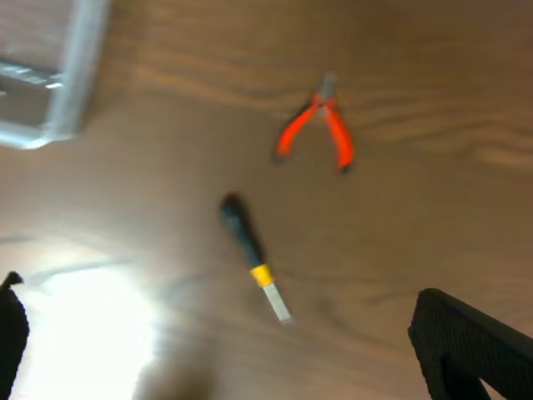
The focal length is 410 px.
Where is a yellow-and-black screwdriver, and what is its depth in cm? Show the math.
Location: (234, 212)
Edges: (226, 197), (288, 322)
Size in the image = sqrt((288 - 226)**2 + (322 - 197)**2) = 140 px
Physical size ~ 15.1 cm
Distance from the camera = focal length * physical size / size in the image = 410 * 15.1 / 140 = 44.2 cm
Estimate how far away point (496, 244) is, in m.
0.44
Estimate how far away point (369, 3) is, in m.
0.43
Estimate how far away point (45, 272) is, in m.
0.43
